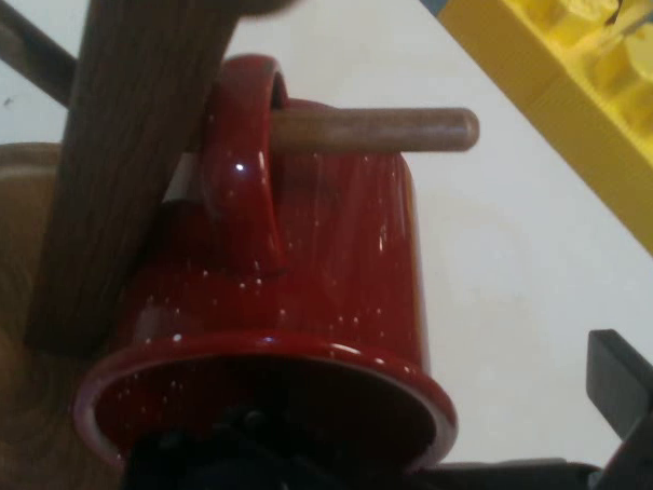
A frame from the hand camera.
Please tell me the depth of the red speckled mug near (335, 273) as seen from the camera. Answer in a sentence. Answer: By my estimate, the red speckled mug near (335, 273) is 6.5 inches from the camera.
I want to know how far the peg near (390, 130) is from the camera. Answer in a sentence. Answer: The peg near (390, 130) lies at roughly 5.6 inches from the camera.
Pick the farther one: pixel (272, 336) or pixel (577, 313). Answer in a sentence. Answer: For pixel (272, 336) versus pixel (577, 313), the deeper object is pixel (577, 313).
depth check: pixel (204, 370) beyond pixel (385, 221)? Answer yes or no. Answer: yes
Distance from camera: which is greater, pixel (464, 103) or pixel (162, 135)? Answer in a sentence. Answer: For pixel (464, 103) versus pixel (162, 135), the deeper object is pixel (464, 103).
